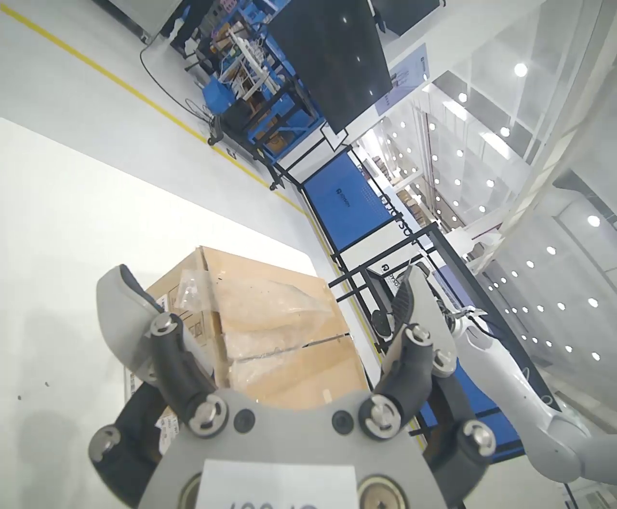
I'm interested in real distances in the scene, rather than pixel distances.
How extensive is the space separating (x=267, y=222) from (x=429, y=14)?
3.457 metres

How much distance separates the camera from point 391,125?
4482mm

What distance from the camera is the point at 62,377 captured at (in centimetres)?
21.2

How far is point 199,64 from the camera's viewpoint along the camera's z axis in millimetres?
3200

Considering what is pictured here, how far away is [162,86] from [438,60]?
3595 mm

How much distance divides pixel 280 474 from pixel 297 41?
2.673 metres

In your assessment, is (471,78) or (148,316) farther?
(471,78)

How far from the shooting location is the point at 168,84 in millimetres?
2223

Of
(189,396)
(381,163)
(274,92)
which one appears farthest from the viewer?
(381,163)

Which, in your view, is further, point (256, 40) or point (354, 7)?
point (256, 40)

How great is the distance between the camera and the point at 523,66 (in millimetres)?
2955

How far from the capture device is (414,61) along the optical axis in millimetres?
2945

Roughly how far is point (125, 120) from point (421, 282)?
6.655ft

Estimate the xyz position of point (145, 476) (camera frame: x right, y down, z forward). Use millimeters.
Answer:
(-42, 61, 59)

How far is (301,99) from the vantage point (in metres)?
2.404

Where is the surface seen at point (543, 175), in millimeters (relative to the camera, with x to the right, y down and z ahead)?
(4120, -1377, 3506)

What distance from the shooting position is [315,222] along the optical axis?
3806 millimetres

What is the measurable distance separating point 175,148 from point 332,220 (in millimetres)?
2452

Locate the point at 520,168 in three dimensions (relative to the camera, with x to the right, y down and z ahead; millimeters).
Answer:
(3939, -1566, 3756)

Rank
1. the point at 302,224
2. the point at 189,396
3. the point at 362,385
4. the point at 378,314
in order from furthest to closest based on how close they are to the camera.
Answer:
the point at 302,224 > the point at 378,314 > the point at 362,385 > the point at 189,396

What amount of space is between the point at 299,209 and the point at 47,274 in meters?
3.411

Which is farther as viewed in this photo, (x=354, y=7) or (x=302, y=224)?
(x=302, y=224)

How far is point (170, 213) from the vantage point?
453 millimetres
